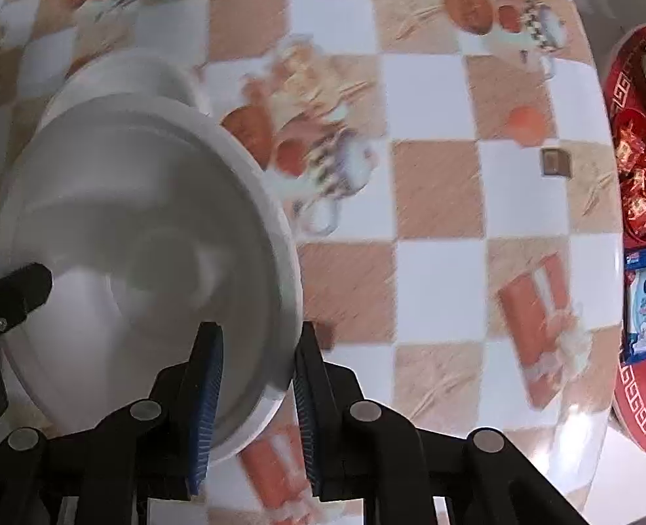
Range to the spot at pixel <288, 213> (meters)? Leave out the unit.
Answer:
0.255
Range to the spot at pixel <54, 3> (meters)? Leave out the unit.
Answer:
0.262
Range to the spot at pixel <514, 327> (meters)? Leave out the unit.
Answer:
0.248
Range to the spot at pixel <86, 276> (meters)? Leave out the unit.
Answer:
0.156
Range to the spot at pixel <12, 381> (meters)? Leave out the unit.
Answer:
0.258
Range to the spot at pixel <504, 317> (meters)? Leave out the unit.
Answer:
0.249
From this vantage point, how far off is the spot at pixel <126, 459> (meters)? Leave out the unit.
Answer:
0.060
